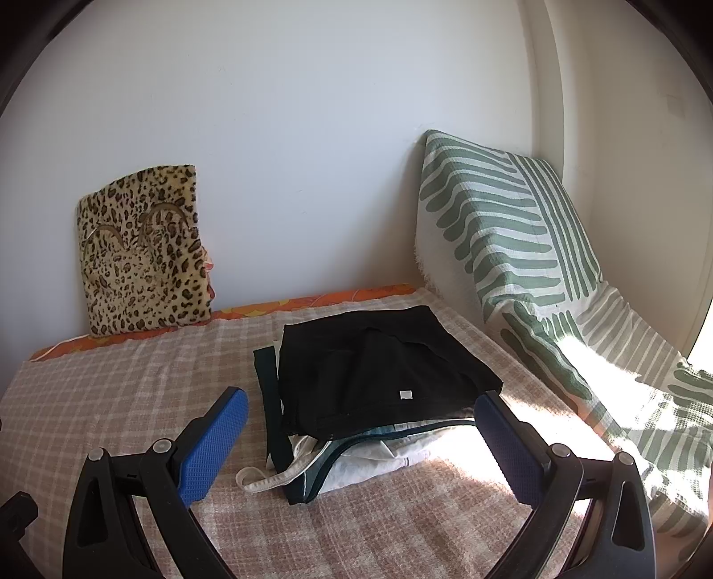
Operator: Please report the distance between the lens and the surface at (524, 510).
Robot: 18.4 centimeters
Operator: How much distance separates the camera from the surface at (519, 214)?
Robot: 57.0 centimeters
Operator: How much further from the camera does the surface at (318, 149) appear to be than the surface at (438, 385)?
Robot: 32.0 centimeters
Operator: I want to know how far the surface at (136, 289) is from the camera.
Robot: 46.6 centimeters
Operator: If I drew a straight line from the surface at (519, 214) to the surface at (320, 165), how long would it be?
Robot: 50.4 centimeters
Operator: The surface at (510, 402) and the surface at (320, 165): which one is nearer to the camera?
Robot: the surface at (510, 402)
Operator: Estimate the distance that separates the surface at (524, 510) and the surface at (318, 149).
Robot: 74.7 centimeters
Operator: How far apart, point to point, are the surface at (136, 289) and the surface at (438, 385)?
Robot: 62.4 centimeters
